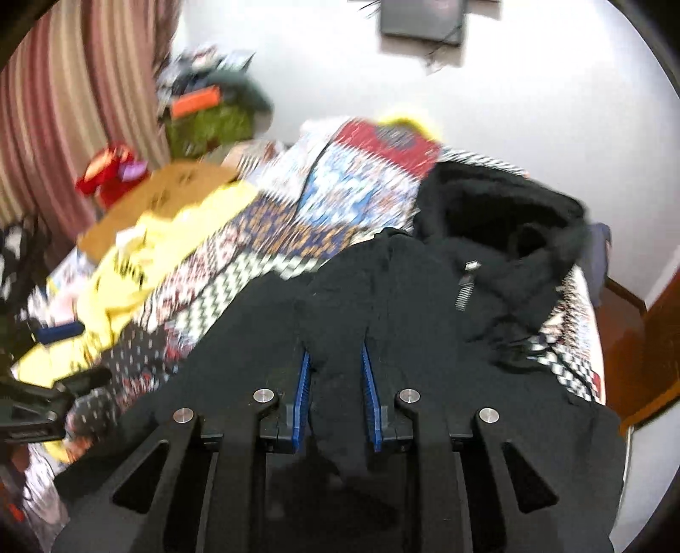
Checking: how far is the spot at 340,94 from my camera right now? 116.9 centimeters
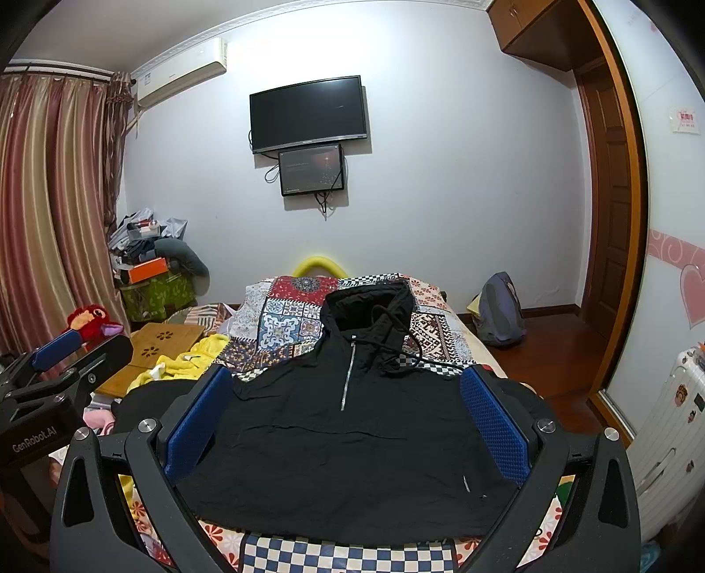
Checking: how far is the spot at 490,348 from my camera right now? 147.2 centimeters
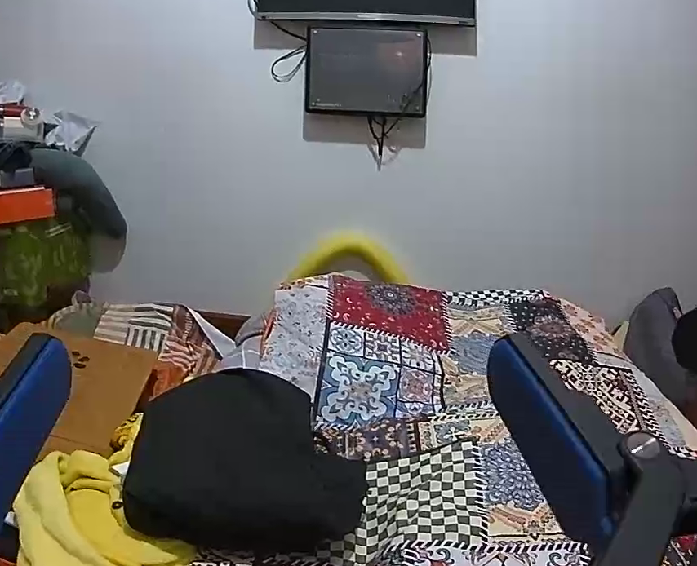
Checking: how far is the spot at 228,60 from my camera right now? 155.5 centimeters
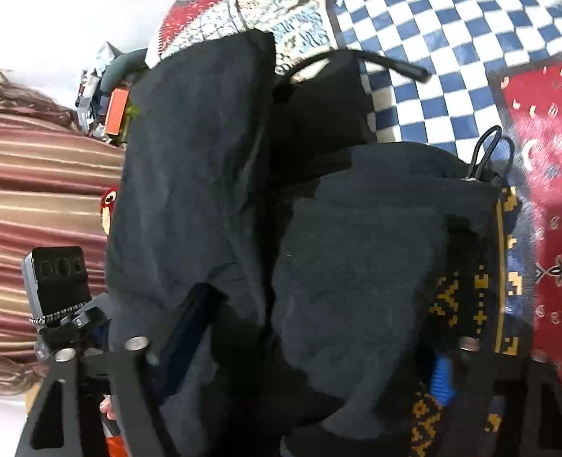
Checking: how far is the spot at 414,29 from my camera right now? 12.3 centimeters
